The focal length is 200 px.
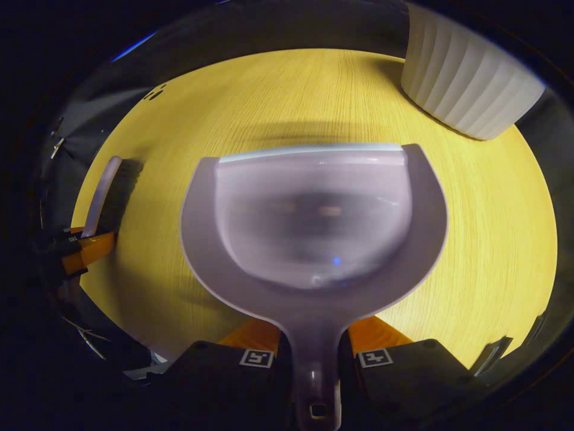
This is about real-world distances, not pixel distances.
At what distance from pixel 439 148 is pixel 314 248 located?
18.8 centimetres

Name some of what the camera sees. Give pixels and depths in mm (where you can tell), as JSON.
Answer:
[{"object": "white ribbed garbage bin", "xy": [466, 90]}, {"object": "lilac dustpan", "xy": [313, 221], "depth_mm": 149}, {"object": "desktop", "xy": [492, 239]}]

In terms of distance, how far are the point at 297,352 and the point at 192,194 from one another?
147 mm

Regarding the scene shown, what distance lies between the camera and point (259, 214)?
0.158m

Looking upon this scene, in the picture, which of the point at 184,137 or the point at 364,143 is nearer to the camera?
the point at 364,143

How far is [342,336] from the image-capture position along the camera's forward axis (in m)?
0.081

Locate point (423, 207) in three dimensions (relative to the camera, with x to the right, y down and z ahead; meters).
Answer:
(0.103, -0.008, 0.119)

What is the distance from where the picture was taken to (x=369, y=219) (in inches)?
5.54

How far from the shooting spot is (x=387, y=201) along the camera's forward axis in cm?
14.1

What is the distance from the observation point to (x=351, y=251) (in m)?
0.138

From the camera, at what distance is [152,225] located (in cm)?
18.0

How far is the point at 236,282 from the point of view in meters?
0.127

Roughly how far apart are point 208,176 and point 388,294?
181mm

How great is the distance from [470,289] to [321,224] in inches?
6.41

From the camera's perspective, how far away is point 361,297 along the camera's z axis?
0.110 m

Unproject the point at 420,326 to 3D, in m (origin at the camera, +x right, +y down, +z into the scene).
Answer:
(0.106, 0.106, 0.104)

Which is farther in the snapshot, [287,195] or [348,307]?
[287,195]
